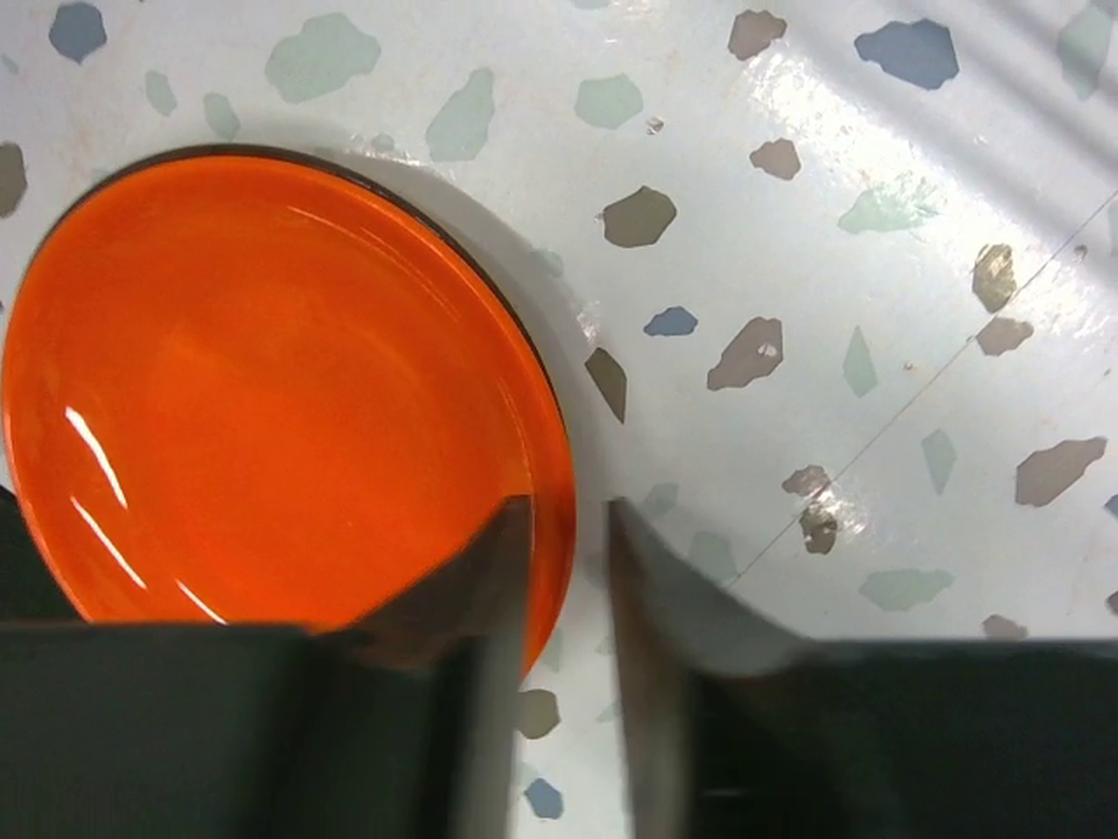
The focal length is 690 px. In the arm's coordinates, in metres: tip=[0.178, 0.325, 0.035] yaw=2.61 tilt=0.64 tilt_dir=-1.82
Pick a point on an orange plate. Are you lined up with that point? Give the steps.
Orange plate: at (273, 394)
Spot straight below the gripper: (575, 496)
Error right in the picture: about -0.078 m
Error up in the picture: about 0.019 m
Picture right, in the arm's axes = (cos(yaw), sin(yaw)) = (cos(2.61), sin(2.61)) = (-0.862, 0.507)
Picture up, in the arm's axes = (-sin(yaw), cos(yaw)) = (-0.507, -0.862)
Move = error right * picture right + error up * picture up = -0.078 * (-0.862, 0.507) + 0.019 * (-0.507, -0.862) = (0.058, -0.056) m
Goal = tip + move = (0.178, 0.325) + (0.058, -0.056) = (0.236, 0.269) m
Length of the move = sqrt(0.058^2 + (-0.056)^2) = 0.081 m
Lined up (within 0.02 m)? 0.081 >= 0.02, so no
